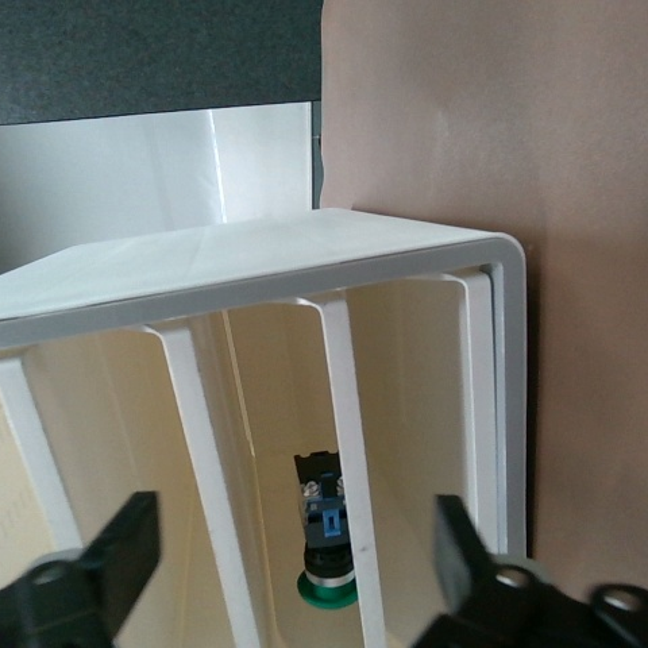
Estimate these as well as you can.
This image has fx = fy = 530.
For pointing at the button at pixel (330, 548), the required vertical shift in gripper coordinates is down.
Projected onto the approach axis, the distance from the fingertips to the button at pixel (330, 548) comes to 11cm.
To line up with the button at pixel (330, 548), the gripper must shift right.
